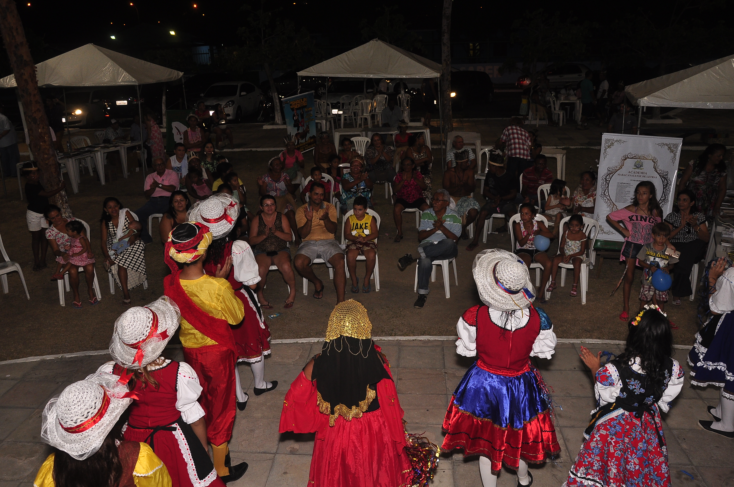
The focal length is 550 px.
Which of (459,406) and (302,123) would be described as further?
(302,123)

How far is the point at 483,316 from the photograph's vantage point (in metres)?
3.26

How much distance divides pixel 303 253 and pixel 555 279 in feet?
9.66

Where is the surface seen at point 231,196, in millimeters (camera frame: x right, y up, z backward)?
(-1330, 458, -5402)

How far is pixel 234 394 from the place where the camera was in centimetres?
372

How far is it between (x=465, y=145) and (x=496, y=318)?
8.24 m

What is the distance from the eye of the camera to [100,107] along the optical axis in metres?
19.5

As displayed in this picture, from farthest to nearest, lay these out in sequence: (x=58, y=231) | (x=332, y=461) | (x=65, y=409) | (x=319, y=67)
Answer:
(x=319, y=67)
(x=58, y=231)
(x=332, y=461)
(x=65, y=409)

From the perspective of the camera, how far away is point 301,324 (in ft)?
19.6

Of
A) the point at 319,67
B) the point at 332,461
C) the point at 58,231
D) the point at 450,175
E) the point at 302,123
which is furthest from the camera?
the point at 302,123

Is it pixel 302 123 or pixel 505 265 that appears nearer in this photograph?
pixel 505 265

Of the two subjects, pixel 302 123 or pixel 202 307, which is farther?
pixel 302 123

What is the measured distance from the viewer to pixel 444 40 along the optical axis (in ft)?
43.4

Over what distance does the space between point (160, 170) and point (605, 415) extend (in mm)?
7112

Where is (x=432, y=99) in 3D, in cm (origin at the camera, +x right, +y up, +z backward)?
(226, 494, -1888)

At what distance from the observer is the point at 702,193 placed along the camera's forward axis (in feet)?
24.2

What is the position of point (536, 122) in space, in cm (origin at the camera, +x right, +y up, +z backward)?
(511, 368, -1664)

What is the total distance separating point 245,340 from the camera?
167 inches

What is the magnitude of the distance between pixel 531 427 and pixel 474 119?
51.4ft

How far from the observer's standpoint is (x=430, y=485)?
371cm

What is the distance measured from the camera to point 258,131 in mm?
16844

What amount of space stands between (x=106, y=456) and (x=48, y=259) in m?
6.78

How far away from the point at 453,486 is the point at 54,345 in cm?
440
